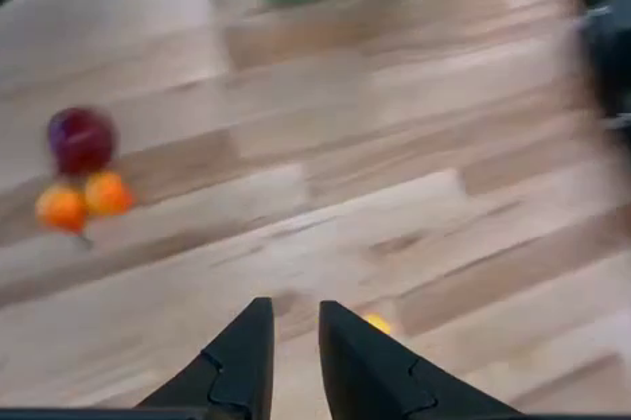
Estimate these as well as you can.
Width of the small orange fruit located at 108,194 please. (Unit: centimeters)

3.2 centimetres.

